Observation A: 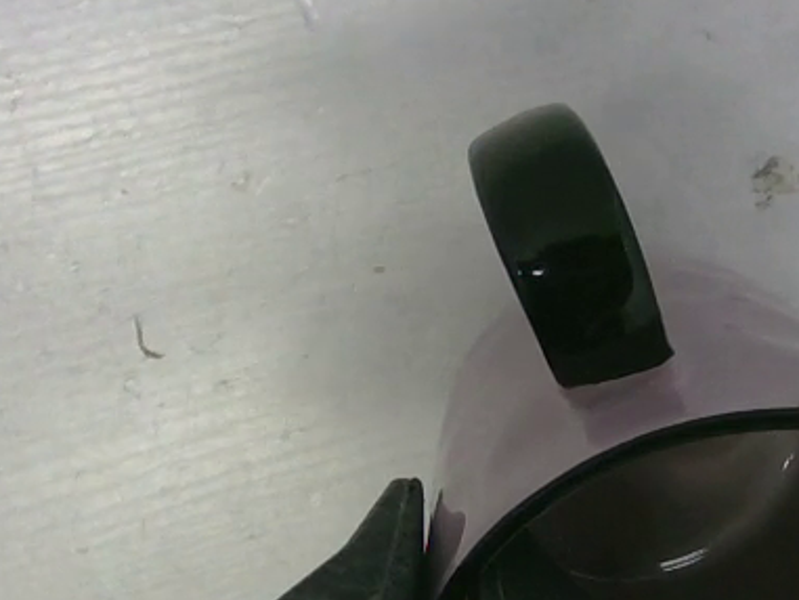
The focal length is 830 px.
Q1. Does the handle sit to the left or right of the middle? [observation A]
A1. right

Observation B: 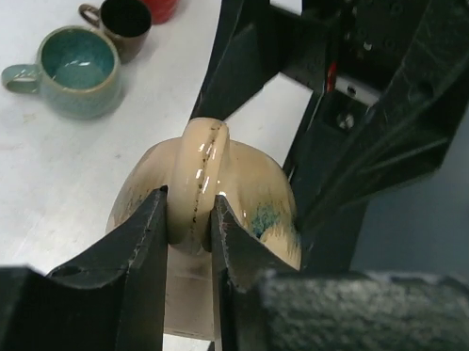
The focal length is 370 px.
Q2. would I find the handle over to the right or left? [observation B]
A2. left

